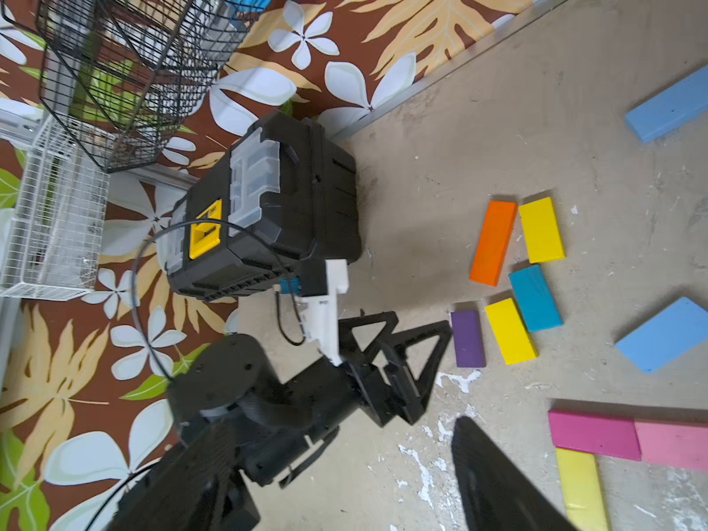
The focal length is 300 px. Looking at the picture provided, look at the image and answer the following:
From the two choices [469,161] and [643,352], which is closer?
[643,352]

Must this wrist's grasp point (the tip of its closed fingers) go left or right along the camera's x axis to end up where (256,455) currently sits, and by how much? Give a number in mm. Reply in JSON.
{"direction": "left", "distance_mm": 73}

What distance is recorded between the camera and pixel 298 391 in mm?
262

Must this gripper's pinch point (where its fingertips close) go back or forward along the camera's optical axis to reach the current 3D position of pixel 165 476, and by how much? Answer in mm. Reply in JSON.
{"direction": "back", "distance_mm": 27}

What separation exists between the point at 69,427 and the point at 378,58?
0.78m

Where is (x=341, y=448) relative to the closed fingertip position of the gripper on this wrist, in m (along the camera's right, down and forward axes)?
(-0.016, 0.219, 0.376)

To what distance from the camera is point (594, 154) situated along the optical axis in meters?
0.31

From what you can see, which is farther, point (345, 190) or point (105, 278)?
point (105, 278)

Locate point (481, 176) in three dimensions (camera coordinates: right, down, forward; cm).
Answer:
(15.9, -10.4, 38.4)

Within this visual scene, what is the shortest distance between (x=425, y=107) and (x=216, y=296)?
50.2 cm

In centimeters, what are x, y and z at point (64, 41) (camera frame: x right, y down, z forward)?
(-35.4, -25.5, 34.5)

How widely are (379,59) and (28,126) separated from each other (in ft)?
2.04

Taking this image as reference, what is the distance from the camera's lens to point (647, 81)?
0.967ft

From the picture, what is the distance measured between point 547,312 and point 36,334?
0.77 m

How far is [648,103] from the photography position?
0.28 metres

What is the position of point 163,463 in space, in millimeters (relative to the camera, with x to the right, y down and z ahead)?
(-137, 133, 208)

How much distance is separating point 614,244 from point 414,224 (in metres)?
0.22

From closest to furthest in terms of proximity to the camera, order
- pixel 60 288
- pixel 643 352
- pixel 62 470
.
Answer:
pixel 643 352
pixel 60 288
pixel 62 470

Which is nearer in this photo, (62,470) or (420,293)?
(420,293)

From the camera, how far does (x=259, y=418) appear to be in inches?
7.85

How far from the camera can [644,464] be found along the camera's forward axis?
26.3cm

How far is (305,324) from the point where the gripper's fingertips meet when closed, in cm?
18.9

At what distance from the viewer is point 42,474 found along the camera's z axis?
0.47m

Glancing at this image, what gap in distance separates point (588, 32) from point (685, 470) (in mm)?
390

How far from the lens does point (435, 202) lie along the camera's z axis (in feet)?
1.38

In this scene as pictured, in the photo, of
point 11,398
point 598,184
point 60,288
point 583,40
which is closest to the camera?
point 598,184

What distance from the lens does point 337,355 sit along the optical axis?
0.27 metres
